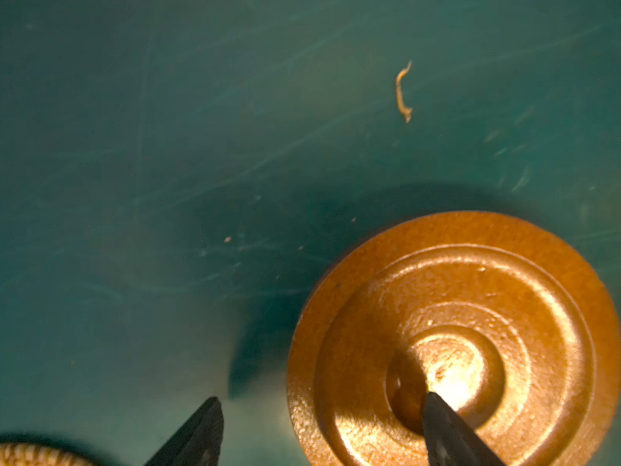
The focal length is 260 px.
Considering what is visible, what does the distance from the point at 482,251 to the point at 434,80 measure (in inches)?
2.03

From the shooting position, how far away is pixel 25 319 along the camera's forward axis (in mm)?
102

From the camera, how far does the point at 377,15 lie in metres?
0.082

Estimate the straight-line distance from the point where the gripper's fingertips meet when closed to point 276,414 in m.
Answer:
0.020

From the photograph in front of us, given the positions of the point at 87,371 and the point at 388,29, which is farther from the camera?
the point at 87,371

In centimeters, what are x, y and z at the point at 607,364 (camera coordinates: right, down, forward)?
(10.0, 4.1, 8.0)

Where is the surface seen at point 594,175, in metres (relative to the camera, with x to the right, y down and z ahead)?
(0.090, -0.017, 0.080)

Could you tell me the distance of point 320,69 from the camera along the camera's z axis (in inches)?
3.32

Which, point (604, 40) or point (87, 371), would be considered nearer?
point (604, 40)

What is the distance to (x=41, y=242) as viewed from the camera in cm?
9.8

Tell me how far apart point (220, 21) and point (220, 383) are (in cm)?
11.5

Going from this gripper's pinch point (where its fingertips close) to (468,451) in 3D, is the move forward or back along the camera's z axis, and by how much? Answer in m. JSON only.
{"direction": "back", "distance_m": 0.030}

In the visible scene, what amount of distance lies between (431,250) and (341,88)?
0.055 meters

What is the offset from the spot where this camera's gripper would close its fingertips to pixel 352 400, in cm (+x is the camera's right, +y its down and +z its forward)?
(1.2, -0.3, -0.2)

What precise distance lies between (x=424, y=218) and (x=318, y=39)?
0.060m

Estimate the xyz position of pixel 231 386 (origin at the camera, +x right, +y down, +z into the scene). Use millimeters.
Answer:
(-30, 56, 98)

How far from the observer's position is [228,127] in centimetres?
8.8

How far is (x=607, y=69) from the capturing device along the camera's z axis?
0.078 meters

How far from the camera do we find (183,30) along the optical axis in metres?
0.087

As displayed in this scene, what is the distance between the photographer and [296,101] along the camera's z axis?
0.281 ft

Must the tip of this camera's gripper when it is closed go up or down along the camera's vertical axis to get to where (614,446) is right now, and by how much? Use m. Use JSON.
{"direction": "down", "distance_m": 0.017}

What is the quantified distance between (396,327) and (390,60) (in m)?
0.079

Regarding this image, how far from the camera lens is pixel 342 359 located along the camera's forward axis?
8.7cm

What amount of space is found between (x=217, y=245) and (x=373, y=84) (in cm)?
7.1

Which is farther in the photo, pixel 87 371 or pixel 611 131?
pixel 87 371
